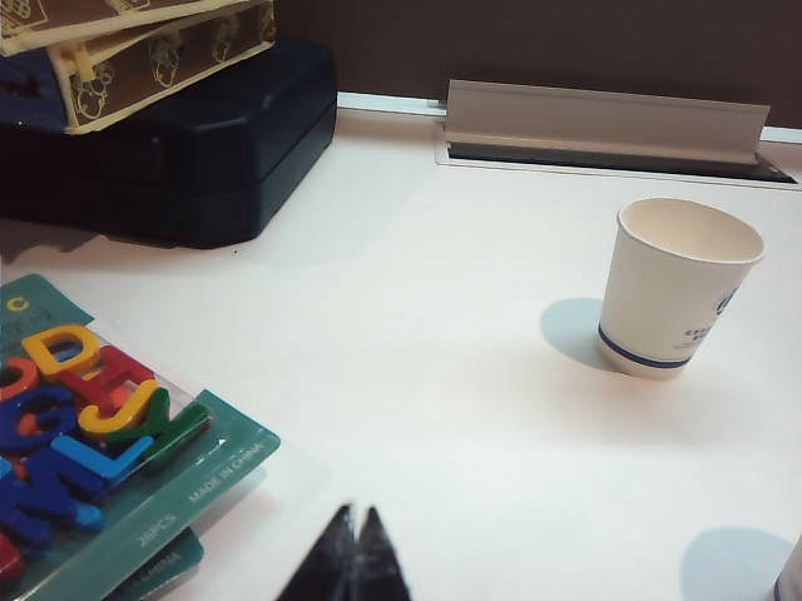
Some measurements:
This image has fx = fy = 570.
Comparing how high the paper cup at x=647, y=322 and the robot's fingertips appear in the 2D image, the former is higher.
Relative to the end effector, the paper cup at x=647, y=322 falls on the right.
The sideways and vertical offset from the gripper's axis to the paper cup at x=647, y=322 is 0.13 m to the right and 0.08 m down.
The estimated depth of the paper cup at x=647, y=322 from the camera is 0.30 m.
